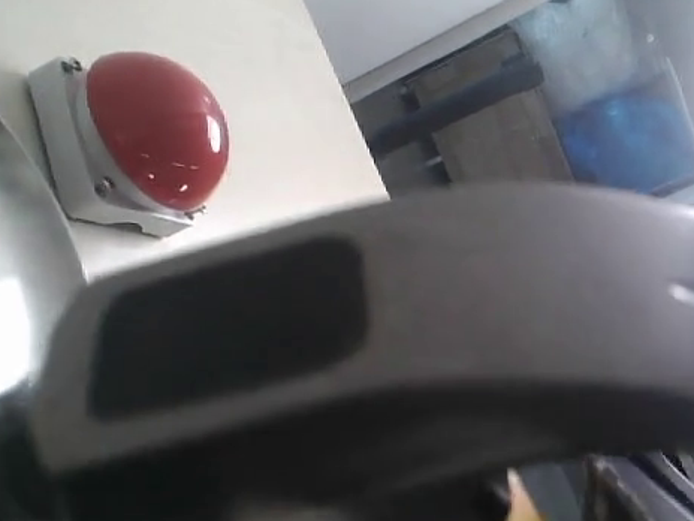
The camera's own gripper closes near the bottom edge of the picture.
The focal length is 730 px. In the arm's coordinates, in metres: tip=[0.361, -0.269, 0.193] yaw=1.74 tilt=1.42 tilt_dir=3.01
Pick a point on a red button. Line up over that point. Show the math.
Red button: pixel (159, 128)
Spot straight below the gripper: left of the image
Gap right in the image ≈ -0.003 m
Gap up in the image ≈ 0.277 m
Image right, in the arm's axes = (cos(yaw), sin(yaw)) = (cos(1.74), sin(1.74)) = (-0.168, 0.986)
Image up, in the arm's axes = (-sin(yaw), cos(yaw)) = (-0.986, -0.168)
Move = gap right × image right + gap up × image up = -0.003 × (-0.168, 0.986) + 0.277 × (-0.986, -0.168) = (-0.273, -0.049) m
Goal = tip + move = (0.361, -0.269) + (-0.273, -0.049) = (0.088, -0.318) m
Length of the move = √((-0.273)² + (-0.049)²) = 0.277 m
Lined up to begin with (within 0.02 m)? 0.277 ≥ 0.02, so no
